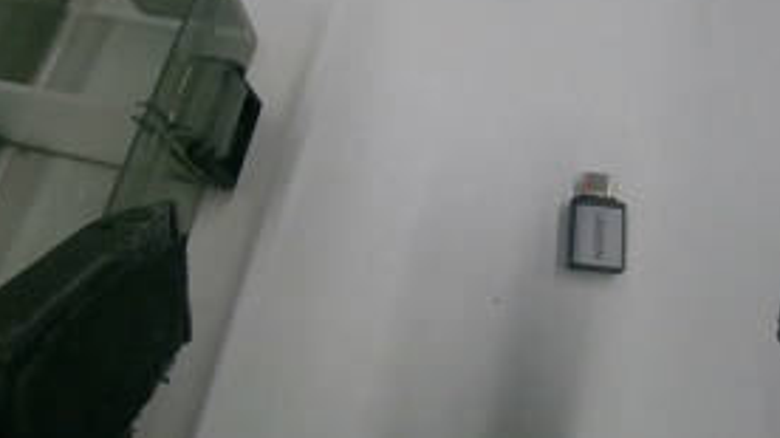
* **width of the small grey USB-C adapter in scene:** 0.015 meters
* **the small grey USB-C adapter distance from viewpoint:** 0.162 meters
